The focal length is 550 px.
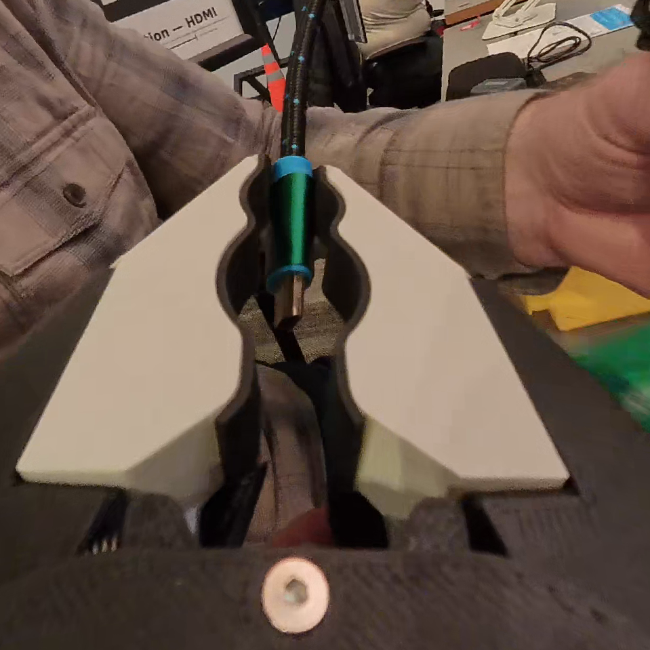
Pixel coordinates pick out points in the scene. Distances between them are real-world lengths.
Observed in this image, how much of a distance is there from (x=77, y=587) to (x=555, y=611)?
0.043 metres

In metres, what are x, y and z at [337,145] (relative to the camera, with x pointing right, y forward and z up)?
(0.006, 0.288, 0.101)

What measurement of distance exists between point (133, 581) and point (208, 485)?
21mm

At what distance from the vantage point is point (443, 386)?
79 mm

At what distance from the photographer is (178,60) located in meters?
0.351

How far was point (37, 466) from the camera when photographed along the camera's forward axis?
0.220 feet

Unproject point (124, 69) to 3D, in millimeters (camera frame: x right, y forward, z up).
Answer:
(-134, 329, 170)

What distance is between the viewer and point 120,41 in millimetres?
331

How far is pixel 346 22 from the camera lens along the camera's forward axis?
163.6 cm

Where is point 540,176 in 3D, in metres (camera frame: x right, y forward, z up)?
(0.081, 0.203, 0.058)

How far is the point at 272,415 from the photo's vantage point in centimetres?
40.5

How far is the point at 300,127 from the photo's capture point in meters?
0.130

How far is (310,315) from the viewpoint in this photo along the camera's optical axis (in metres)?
0.975

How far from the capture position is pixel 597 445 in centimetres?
7.4

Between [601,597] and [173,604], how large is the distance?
4.1 centimetres
